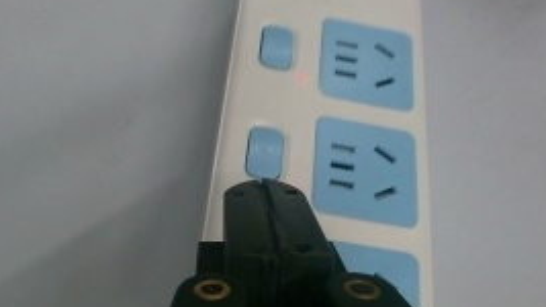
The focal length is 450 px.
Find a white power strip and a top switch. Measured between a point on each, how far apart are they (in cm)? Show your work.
White power strip: pixel (317, 127), depth ≈ 14.5 cm
Top switch: pixel (277, 48), depth ≈ 15.5 cm
Difference in the image plane ≈ 3.2 cm
Depth difference = 15.5 - 14.5 = 1.0 cm
Distance = √(difference in the image plane² + depth difference²) = √(3.2² + 1.0²) = 3.4 cm
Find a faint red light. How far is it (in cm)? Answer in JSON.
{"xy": [301, 80], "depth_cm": 15.1}
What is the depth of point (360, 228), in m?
0.134
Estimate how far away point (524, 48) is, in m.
0.208
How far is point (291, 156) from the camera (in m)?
0.141
